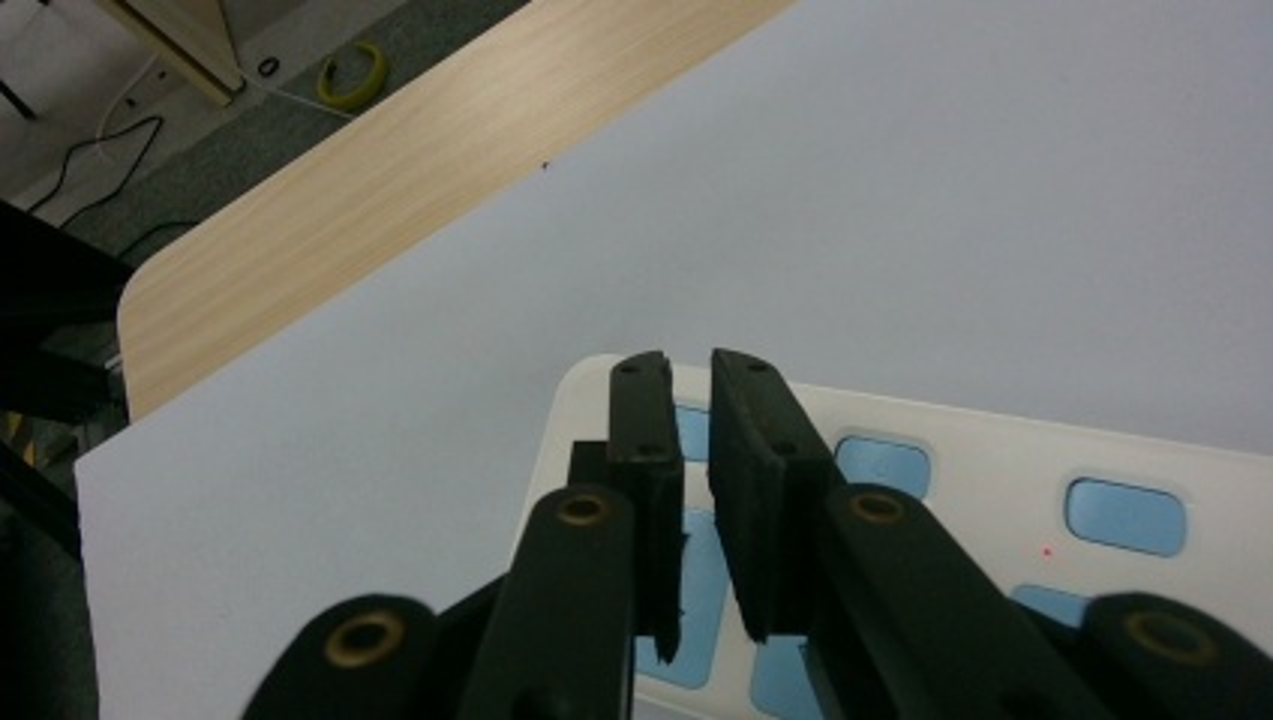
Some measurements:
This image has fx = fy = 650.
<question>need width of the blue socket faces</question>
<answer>0.012 metres.</answer>
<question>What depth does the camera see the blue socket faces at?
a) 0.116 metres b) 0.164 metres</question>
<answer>a)</answer>
